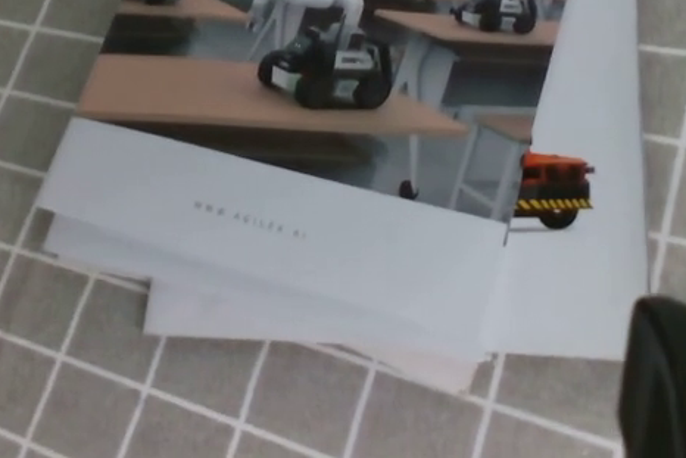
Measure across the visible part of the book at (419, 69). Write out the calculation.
True size ≈ 25.7 cm
Edges: (94, 67), (636, 71)
Size in pixels = √((636 − 94)² + (71 − 67)²) = 542 px
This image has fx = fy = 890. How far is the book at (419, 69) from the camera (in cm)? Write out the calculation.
Depth = focal length × true size ÷ size in pixels = 890 × 25.7 ÷ 542 = 42.2 cm
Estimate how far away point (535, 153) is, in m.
0.36
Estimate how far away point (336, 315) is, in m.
0.37
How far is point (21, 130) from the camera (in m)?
0.49
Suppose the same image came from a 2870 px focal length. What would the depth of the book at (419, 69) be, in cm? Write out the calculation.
Depth = focal length × true size ÷ size in pixels = 2870 × 25.7 ÷ 542 = 136.1 cm
